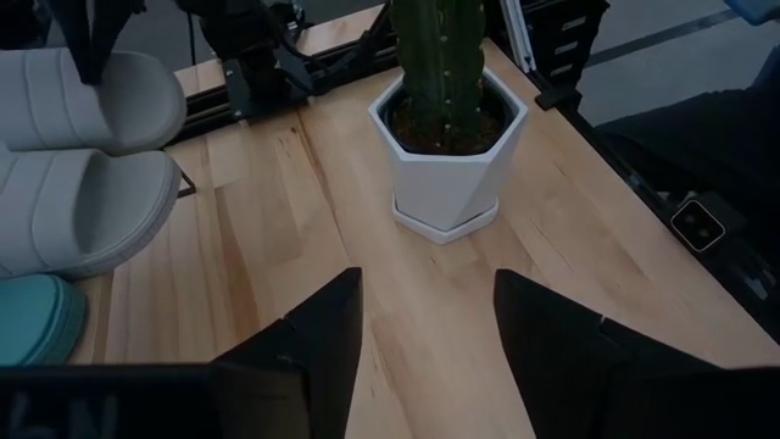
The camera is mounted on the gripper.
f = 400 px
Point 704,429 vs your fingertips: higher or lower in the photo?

lower

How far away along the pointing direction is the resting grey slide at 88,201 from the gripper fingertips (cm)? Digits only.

19.6

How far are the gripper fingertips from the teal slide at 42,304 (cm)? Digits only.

29.2

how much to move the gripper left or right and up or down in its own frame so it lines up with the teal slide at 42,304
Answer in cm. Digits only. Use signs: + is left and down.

[24.7, 8.6]

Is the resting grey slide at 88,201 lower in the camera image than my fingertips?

no

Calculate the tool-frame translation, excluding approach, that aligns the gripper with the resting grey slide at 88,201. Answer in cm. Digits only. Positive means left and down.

[25.0, 3.3]

